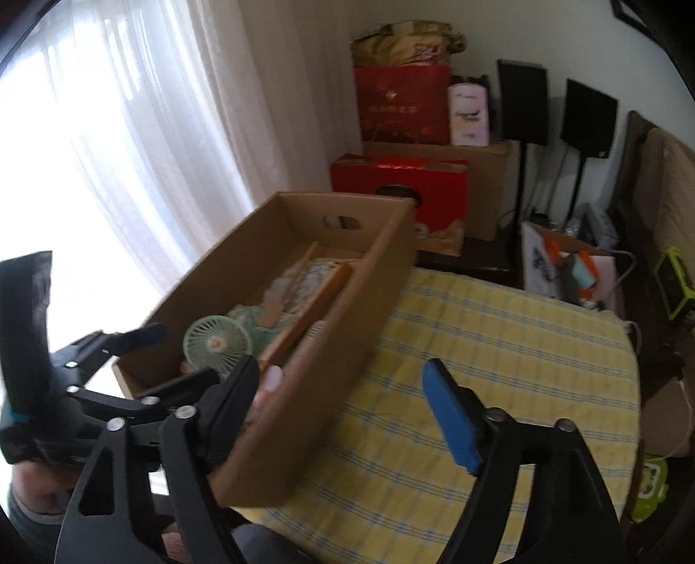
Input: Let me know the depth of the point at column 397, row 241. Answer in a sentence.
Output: From where the picture was taken, the point at column 397, row 241 is about 30.1 centimeters away.
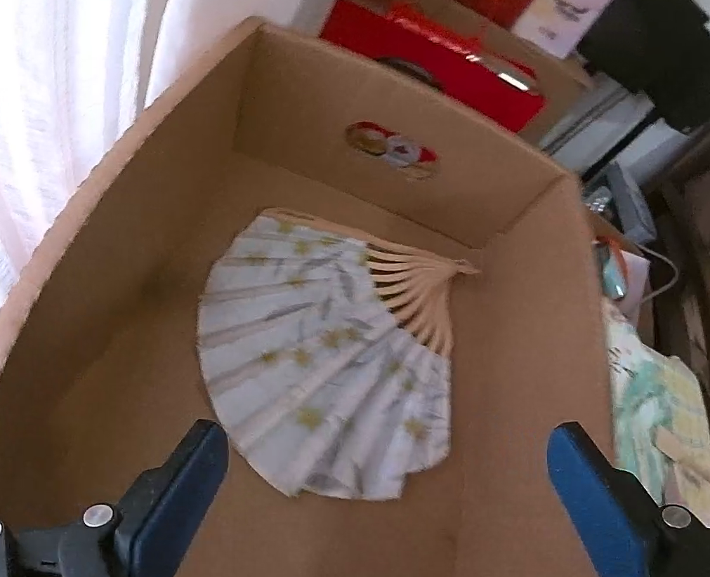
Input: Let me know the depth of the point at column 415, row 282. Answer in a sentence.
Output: From where the picture was taken, the point at column 415, row 282 is about 28.7 centimeters away.
